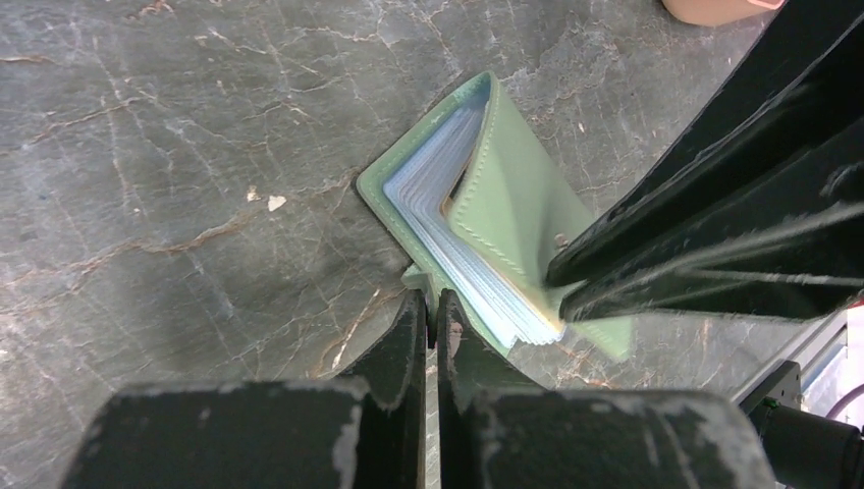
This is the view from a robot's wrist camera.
**camera to the sage-green card holder near 466,191 distance pls
(1) 13.7 centimeters
(2) 30.1 centimeters
(3) 6.2 centimeters
(4) 66.1 centimeters**
(1)

**Which direction and how far sideways to align the fingertips with the sage-green card holder near 466,191?**
right 1.1 centimeters

